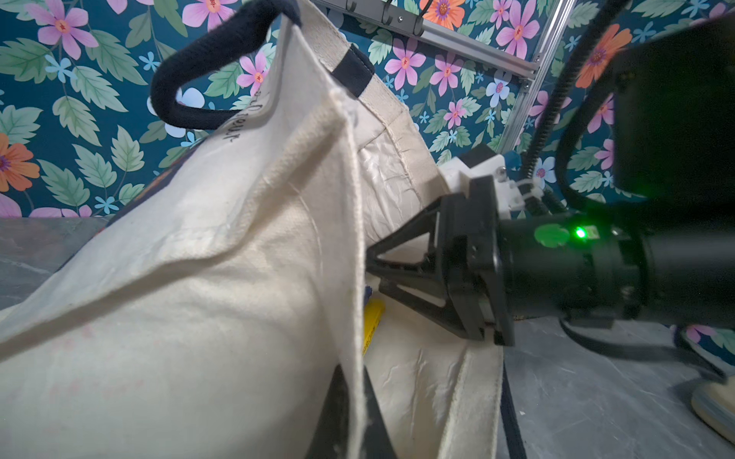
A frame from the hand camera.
### Roughly how far is pixel (577, 319) from pixel (479, 54) in the actual scene? In cm, please. Round it.
66

### Roughly how far is pixel (394, 165) from pixel (365, 98) in the actual scene? In cm, please. Round it.
6

### Roughly how far is pixel (249, 235) from pixel (69, 36) in the actual scene? In cm, please. Round it.
52

### I'm trying to figure out if pixel (365, 98) or pixel (577, 319) is closer to the camera. Which?
pixel (577, 319)

### 70 cm: is pixel (69, 36) farther than that from the camera? (yes/no)
no

### Please tell me the depth of pixel (512, 232) as seen from the camera. In cm, please. Round it.
14

### ok so pixel (249, 235) and pixel (479, 54), which one is further away from the camera in this shot
pixel (479, 54)

